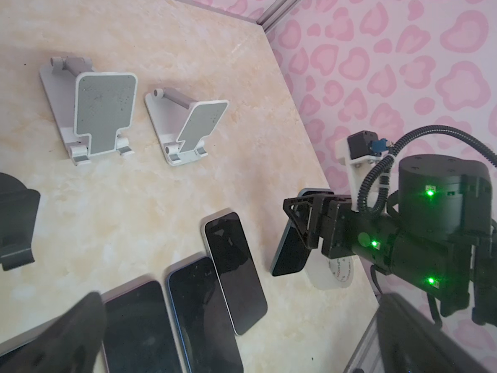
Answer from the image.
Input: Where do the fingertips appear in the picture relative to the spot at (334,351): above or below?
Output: above
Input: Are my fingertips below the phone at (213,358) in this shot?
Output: no
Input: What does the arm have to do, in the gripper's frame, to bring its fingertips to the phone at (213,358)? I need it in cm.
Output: 3 centimetres left; 28 centimetres down; 13 centimetres forward
